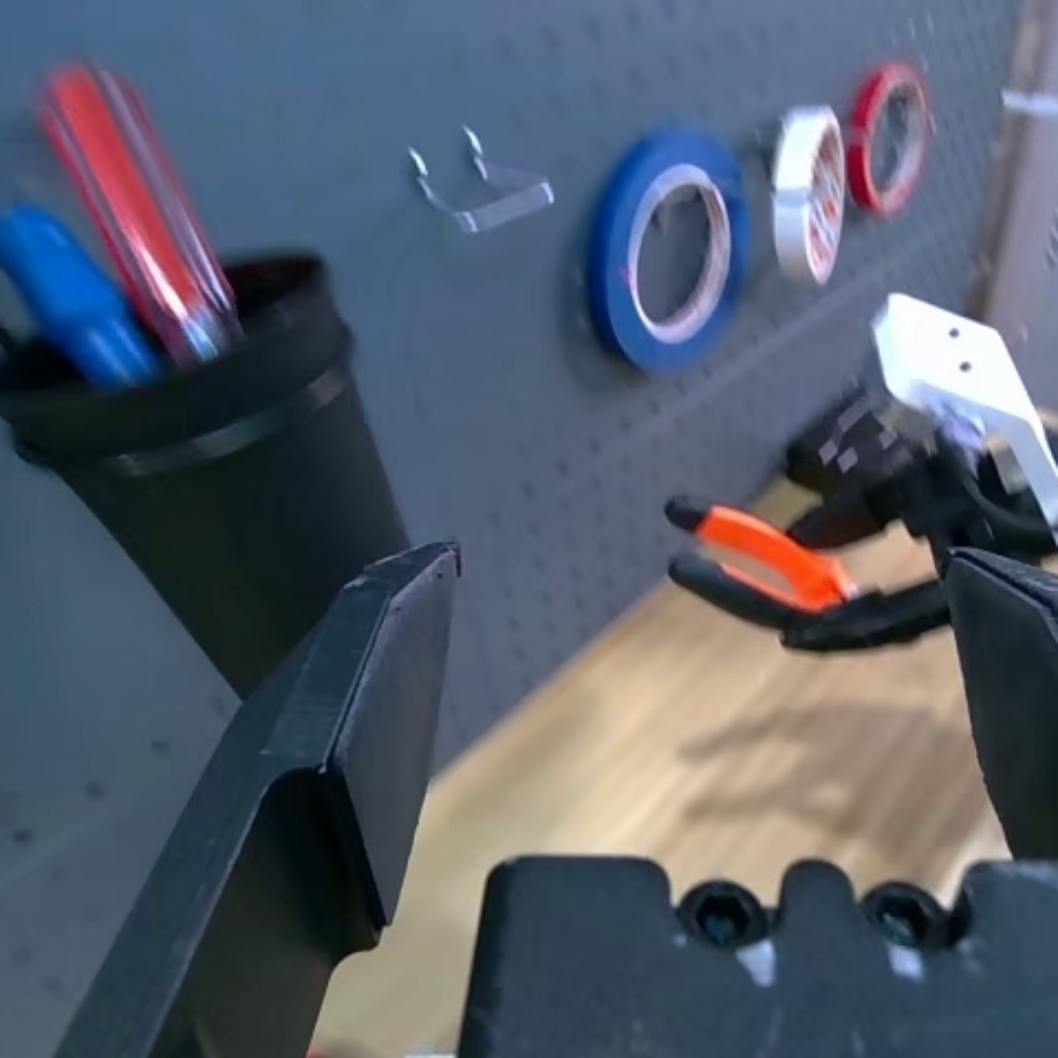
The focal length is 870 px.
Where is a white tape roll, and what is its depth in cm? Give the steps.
Position in the image: (810, 155)
Edge pixels: (808, 109), (808, 278)
Size in pixels = 278 − 109 = 169 px
Actual size ≈ 9.0 cm
Distance = focal length × actual size ÷ size in pixels = 870 × 9.0 ÷ 169 = 46.3 cm
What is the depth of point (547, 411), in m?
0.421
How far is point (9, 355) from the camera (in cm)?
20.9
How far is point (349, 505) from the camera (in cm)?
21.8
